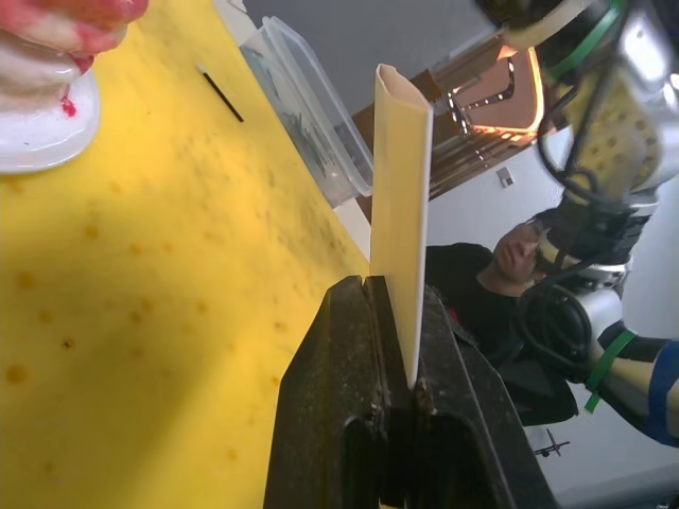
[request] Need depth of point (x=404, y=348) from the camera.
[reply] The camera is 6.6cm from point (x=404, y=348).
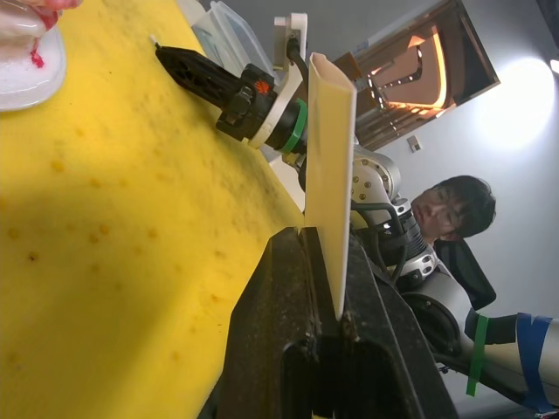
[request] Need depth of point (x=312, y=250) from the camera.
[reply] The camera is 7.5cm from point (x=312, y=250).
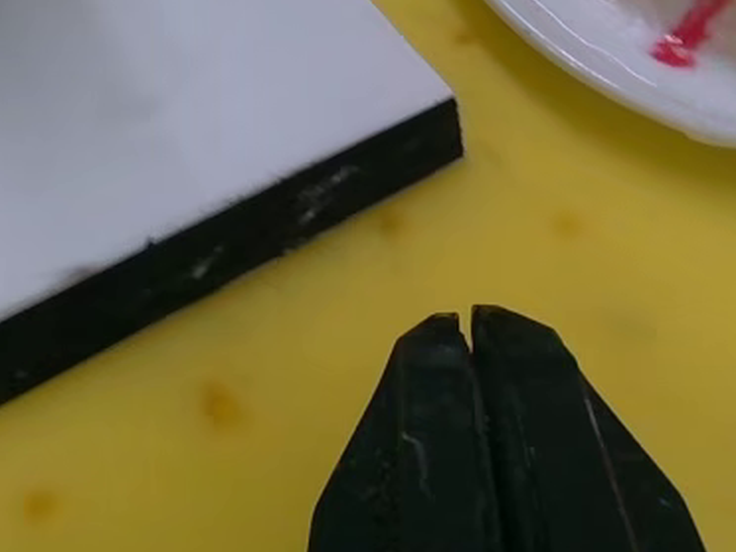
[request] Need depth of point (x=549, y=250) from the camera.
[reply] The camera is 13.1cm from point (x=549, y=250).
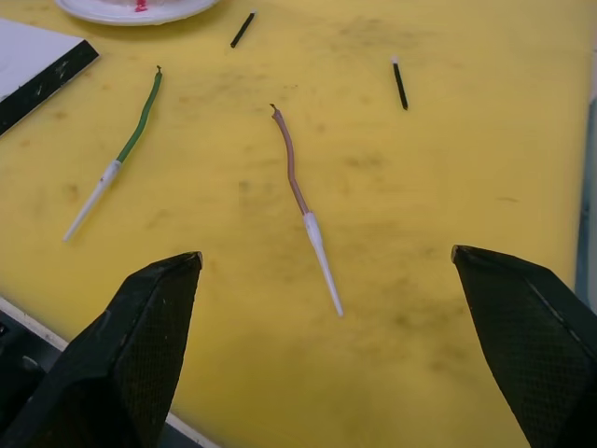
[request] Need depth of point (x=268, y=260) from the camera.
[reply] The camera is 15.3cm from point (x=268, y=260).
